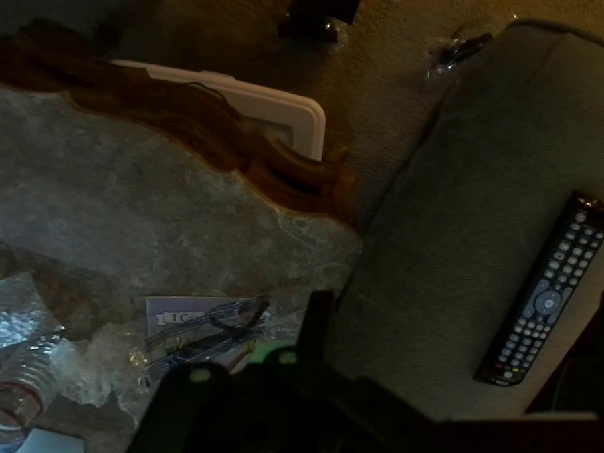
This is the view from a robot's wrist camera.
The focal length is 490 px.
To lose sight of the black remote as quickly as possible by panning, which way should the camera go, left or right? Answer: left
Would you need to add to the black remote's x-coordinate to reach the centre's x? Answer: no
